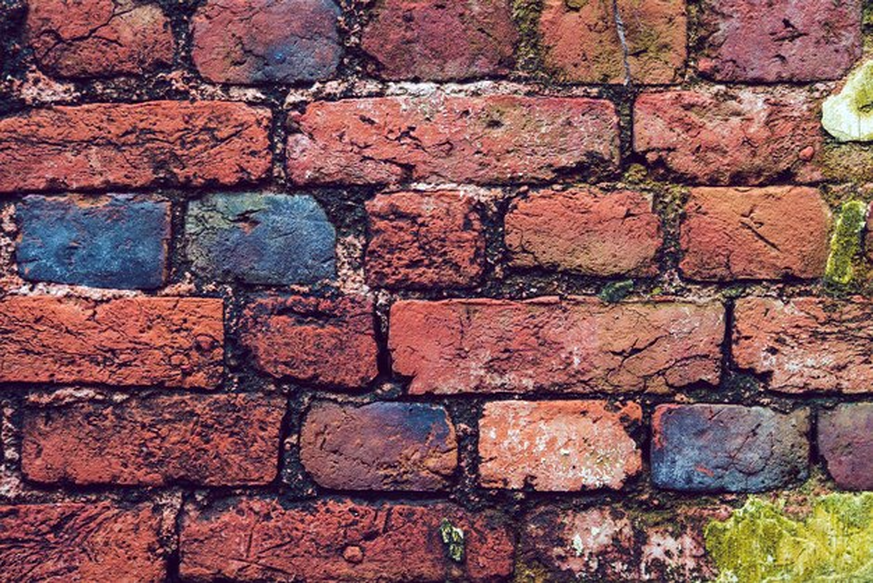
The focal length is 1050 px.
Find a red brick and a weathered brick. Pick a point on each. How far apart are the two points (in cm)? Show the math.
Red brick: at (555, 345), depth: about 70.9 cm
Weathered brick: at (452, 141), depth: about 71.0 cm
Offset in the image plane: about 15.4 cm
Depth offset = 71.0 - 70.9 = 0.1 cm
Total distance = sqrt(offset in the image plane^2 + depth offset^2) = sqrt(15.4^2 + 0.1^2) = 15.4 cm
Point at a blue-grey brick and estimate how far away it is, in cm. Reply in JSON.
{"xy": [94, 240], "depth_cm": 71.7}
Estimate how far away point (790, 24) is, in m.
0.70
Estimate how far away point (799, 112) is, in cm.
70.7
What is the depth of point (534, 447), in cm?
70.9
